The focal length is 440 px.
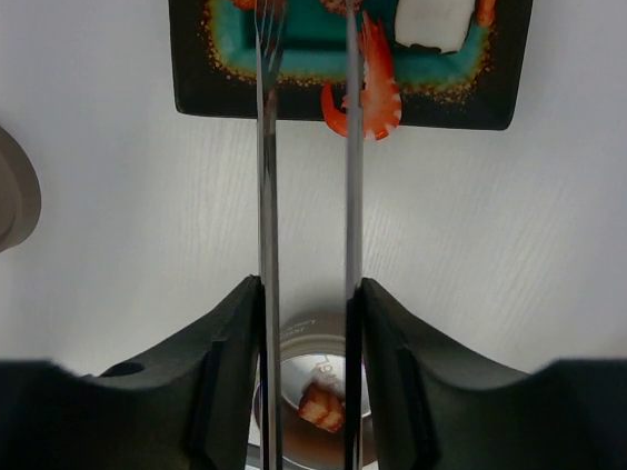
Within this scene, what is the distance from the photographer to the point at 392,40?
0.254 m

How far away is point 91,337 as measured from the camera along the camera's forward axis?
388 mm

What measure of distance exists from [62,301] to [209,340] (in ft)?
1.150

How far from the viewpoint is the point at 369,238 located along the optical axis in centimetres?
31.7

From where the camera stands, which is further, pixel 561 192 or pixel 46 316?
pixel 46 316

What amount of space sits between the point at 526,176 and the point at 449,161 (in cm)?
5.1

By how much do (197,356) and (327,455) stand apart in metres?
0.307

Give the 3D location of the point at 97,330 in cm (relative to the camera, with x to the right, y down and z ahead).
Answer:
(-19.1, 8.5, 38.4)

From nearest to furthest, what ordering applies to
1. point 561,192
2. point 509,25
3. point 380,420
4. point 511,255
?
point 380,420 → point 509,25 → point 561,192 → point 511,255

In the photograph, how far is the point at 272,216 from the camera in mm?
321

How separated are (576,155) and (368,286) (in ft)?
0.722

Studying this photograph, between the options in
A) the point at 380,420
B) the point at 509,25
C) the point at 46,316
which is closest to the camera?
the point at 380,420

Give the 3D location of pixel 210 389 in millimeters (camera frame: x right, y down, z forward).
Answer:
(-18, 27, 75)

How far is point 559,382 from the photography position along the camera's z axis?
0.033 meters

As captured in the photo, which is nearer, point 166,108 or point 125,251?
point 166,108

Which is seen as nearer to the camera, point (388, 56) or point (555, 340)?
point (388, 56)

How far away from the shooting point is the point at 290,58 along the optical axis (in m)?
0.269

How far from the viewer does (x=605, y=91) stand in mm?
262

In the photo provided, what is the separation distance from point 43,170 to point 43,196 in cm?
2.1

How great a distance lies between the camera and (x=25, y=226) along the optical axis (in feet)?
1.124

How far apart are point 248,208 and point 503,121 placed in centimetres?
18.0

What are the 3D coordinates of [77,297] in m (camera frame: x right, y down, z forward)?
(-0.204, 0.054, 0.374)

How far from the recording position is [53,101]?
31.5cm
